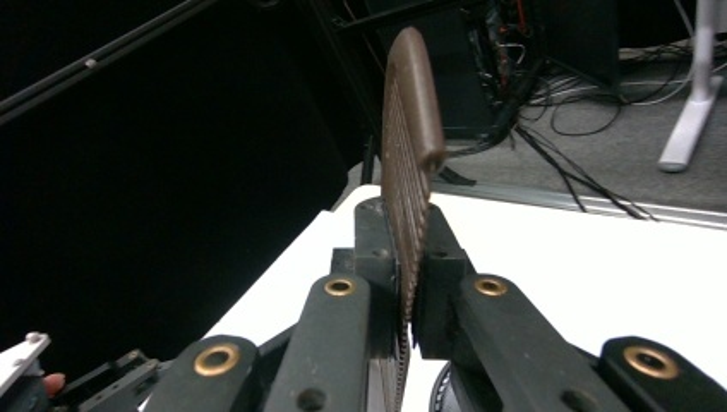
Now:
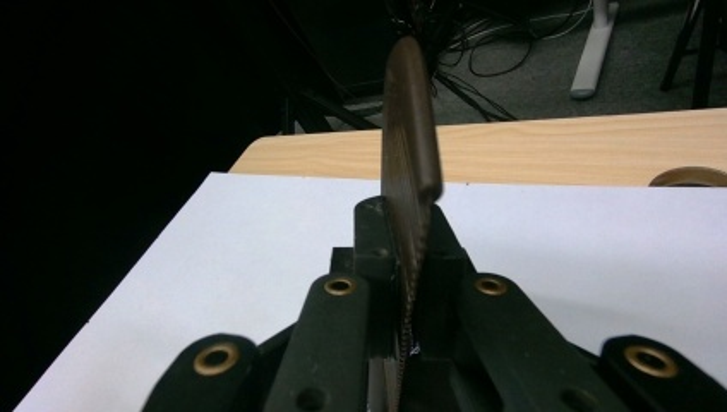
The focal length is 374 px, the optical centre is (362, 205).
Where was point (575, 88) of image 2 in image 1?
[664, 160]
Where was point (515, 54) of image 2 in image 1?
[601, 116]
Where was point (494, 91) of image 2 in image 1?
[575, 152]
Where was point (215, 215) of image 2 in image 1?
[327, 251]
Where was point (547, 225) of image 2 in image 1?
[631, 320]
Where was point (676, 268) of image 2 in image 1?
out of view
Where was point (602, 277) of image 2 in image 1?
hidden
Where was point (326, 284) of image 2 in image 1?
on the gripper
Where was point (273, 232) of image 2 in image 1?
hidden
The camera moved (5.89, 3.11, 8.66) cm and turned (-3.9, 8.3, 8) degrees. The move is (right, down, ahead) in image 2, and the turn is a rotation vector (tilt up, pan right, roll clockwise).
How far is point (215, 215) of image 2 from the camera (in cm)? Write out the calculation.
Match in image 1: (327, 251)
Lens distortion: small
Corrected for the turn = (327, 251) rotated by (3.9, -8.3, -8) degrees = (277, 234)
Shift in x = 277 - 215 = 62 px
Pixels from centre = 277 - 362 = -85 px
Depth = (focal length * move right - pixels from centre * move ahead) / shift = (374 * 5.89 - (-85) * 8.66) / 62 = (2202.86 - (-736.1)) / 62 = 2938.96 / 62 = 47.4 cm
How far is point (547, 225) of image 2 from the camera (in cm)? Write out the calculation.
Match in image 1: (631, 320)
Lens distortion: small
Corrected for the turn = (631, 320) rotated by (3.9, -8.3, -8) degrees = (563, 253)
Shift in y = 253 - 225 = 28 px
Pixels from centre = 253 - 205 = 48 px
Depth = (focal length * move down - pixels from centre * move ahead) / shift = (374 * 3.11 - 48 * 8.66) / 28 = (1163.14 - 415.68) / 28 = 747.46 / 28 = 26.7 cm
